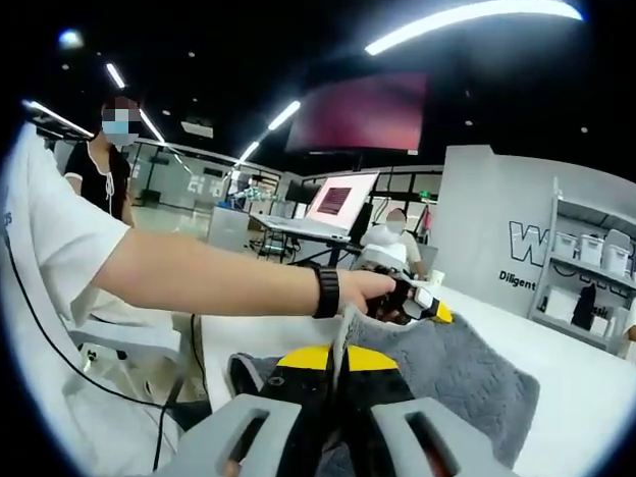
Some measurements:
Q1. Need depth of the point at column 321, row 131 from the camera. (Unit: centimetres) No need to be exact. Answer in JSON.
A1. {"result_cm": 78}

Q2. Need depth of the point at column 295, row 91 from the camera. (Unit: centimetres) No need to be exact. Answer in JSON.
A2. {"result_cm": 277}

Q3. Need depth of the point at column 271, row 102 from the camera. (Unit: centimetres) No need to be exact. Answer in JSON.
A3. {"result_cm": 315}

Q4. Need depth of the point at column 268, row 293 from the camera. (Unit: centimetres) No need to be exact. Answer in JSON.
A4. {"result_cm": 20}

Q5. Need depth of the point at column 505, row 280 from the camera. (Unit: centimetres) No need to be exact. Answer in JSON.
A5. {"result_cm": 179}

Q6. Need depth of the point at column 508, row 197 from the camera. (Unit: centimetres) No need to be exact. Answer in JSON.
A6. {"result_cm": 186}

